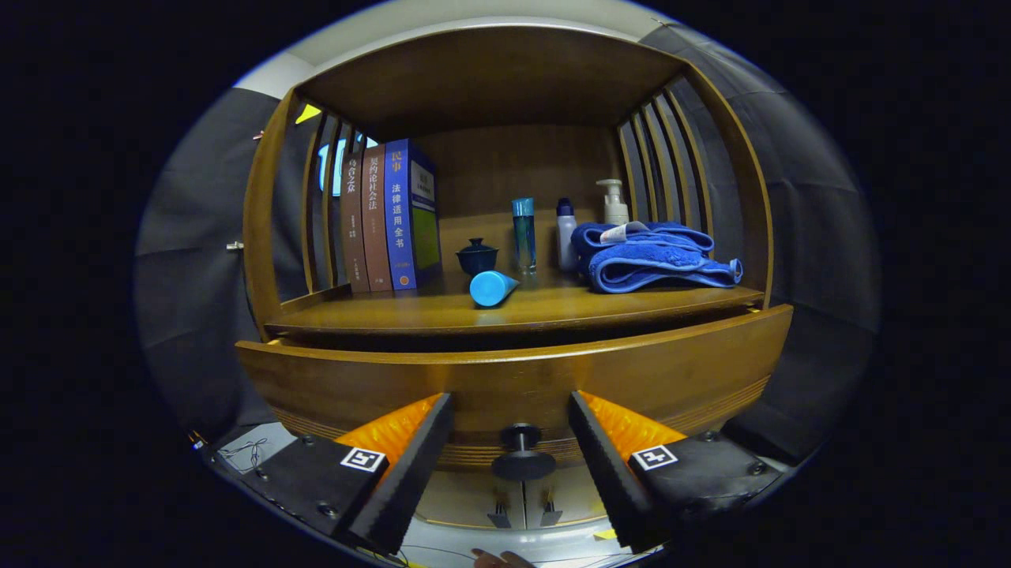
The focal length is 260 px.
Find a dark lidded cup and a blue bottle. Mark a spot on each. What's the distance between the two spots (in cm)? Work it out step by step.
Dark lidded cup: at (477, 256), depth ≈ 39.3 cm
Blue bottle: at (524, 235), depth ≈ 41.2 cm
Gap across the image ≈ 8.5 cm
Depth gap = 41.2 - 39.3 = 1.9 cm
Distance = √(gap across the image² + depth gap²) = √(8.5² + 1.9²) = 8.7 cm
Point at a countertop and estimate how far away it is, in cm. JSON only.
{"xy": [553, 309], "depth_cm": 20.3}
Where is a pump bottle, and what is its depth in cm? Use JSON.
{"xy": [614, 202], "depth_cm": 41.1}
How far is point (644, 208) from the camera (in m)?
0.416
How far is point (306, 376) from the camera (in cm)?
12.9
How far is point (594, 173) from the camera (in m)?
0.466
